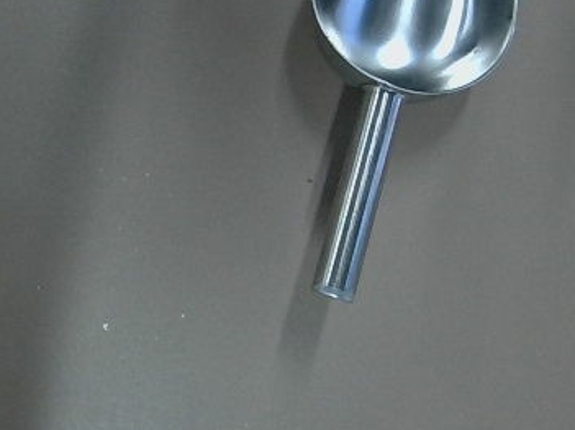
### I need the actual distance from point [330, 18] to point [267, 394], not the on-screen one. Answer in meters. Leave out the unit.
0.183

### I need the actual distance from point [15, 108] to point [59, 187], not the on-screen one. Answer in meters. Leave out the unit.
0.043

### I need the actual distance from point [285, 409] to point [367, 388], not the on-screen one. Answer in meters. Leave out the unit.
0.042

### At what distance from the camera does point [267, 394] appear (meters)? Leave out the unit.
0.379

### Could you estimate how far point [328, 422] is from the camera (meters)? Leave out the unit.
0.385

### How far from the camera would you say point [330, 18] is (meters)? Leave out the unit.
0.339

